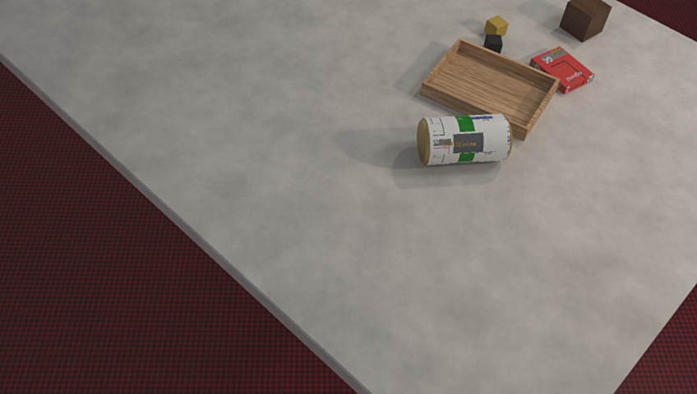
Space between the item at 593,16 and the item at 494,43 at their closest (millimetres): 128
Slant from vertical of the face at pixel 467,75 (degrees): 90
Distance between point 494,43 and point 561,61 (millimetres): 112
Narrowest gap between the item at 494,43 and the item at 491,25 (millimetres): 13
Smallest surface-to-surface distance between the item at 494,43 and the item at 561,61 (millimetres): 50
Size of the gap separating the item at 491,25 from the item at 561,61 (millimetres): 77
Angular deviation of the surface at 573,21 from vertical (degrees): 0
